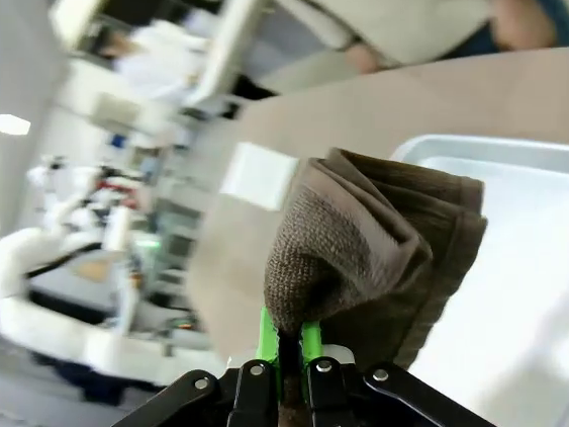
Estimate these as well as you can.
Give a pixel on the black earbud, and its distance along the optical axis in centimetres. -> no black earbud in view
Give a pixel on the cloth, and its distance along the optical axis in centimetres. -> (377, 250), 11.2cm
